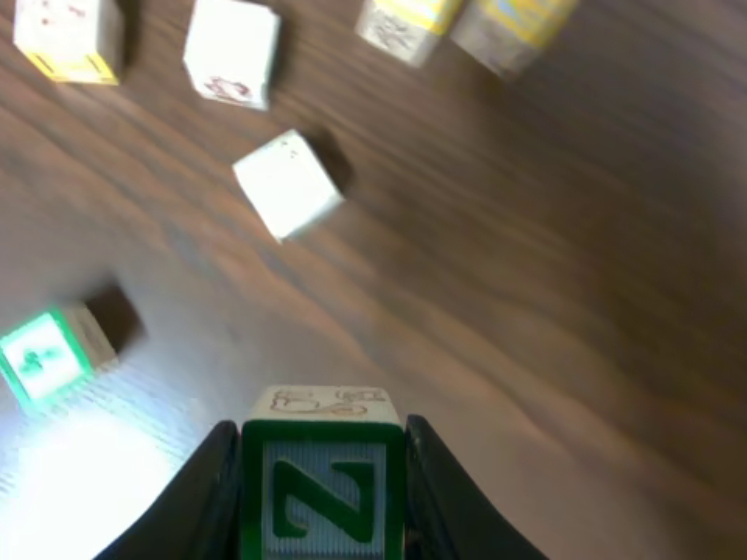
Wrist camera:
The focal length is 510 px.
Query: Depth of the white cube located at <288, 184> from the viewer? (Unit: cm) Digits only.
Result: 19.8
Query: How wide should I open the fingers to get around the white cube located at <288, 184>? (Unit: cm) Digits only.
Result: 3.2
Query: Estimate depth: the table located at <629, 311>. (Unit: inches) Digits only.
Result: 9.3
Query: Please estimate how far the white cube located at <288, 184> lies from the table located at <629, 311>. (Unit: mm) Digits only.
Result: 171
